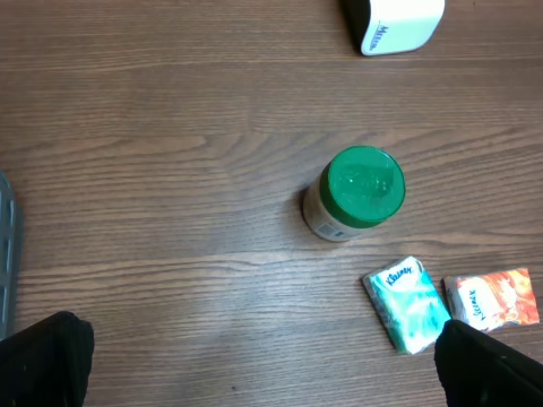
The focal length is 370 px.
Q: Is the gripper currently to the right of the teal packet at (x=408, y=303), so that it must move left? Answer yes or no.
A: no
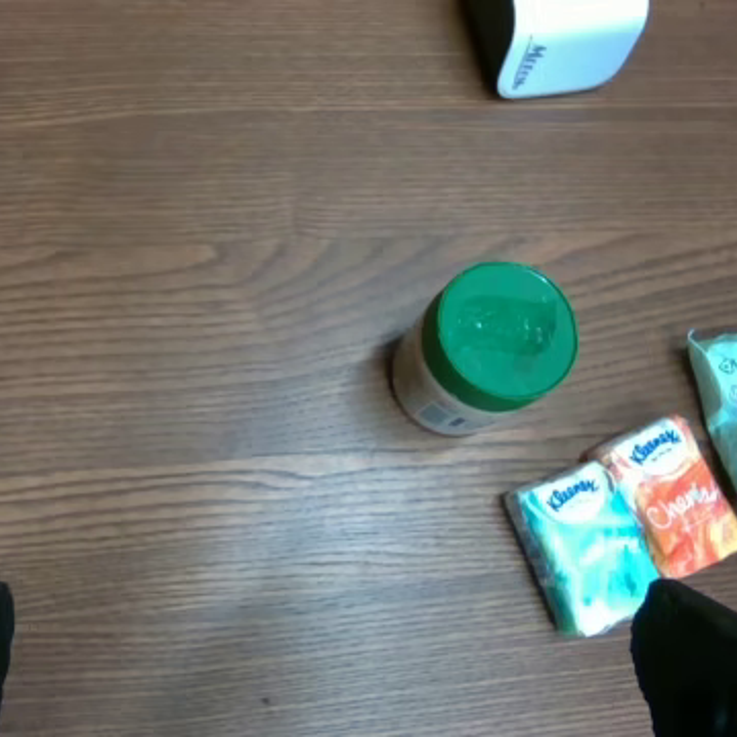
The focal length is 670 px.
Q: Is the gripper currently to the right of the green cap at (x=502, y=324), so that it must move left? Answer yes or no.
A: no
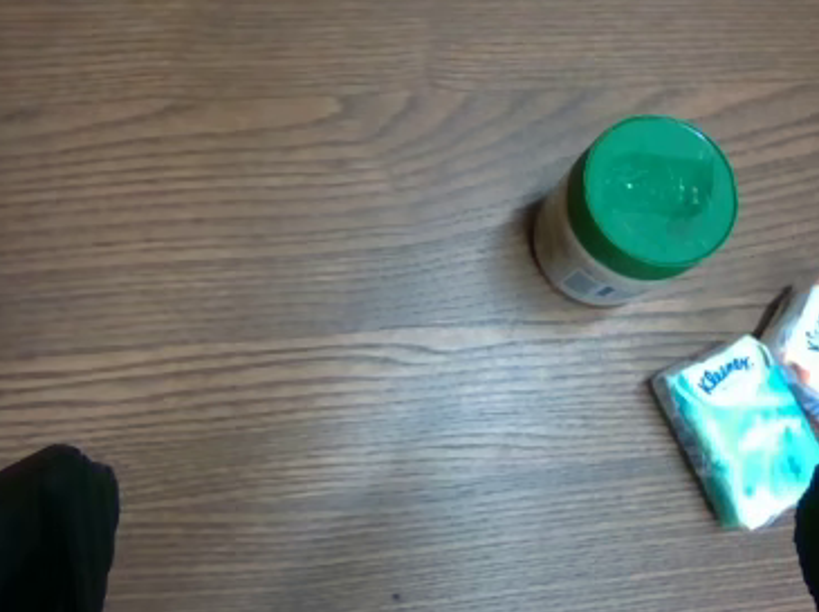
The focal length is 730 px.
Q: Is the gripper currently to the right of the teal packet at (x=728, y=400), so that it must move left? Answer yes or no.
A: no
